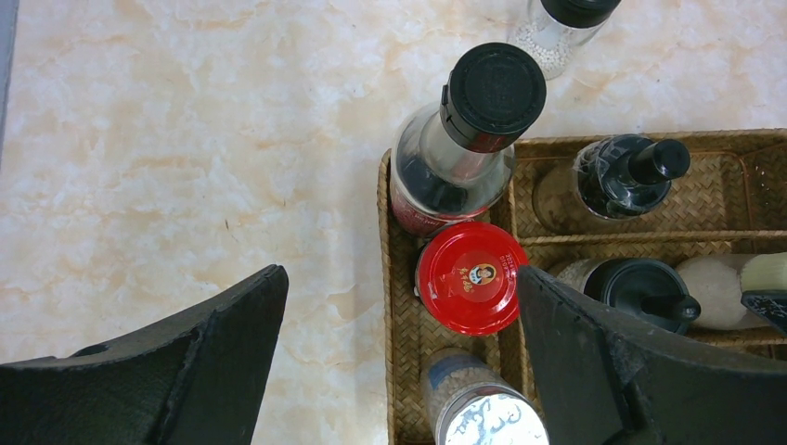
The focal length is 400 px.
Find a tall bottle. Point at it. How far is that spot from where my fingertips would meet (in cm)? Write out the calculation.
Where the fingertips would meet: at (400, 275), depth ~ 14.9 cm
Tall bottle: at (452, 157), depth ~ 15.6 cm
Ahead = object depth - fingertip depth = 15.6 - 14.9 = 0.7 cm
Right of the fingertips ~ 2.0 cm
Down from the fingertips ~ -4.5 cm
Straight-line distance = sqrt(ahead**2 + right**2 + down**2) = sqrt(0.7**2 + 2.0**2 + (-4.5)**2) = 5.0 cm
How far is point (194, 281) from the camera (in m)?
0.362
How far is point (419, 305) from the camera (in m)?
0.365
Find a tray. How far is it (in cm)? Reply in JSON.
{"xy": [722, 212], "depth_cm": 38.3}
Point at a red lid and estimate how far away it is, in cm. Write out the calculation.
Location: (473, 257)
Opposite edges: (460, 332), (479, 222)
Size in the image = sqrt((479 - 460)**2 + (332 - 222)**2) = 112 px
Actual size ~ 6.4 cm
Distance = focal length * actual size / size in the image = 400 * 6.4 / 112 = 22.9 cm
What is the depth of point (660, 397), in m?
0.067
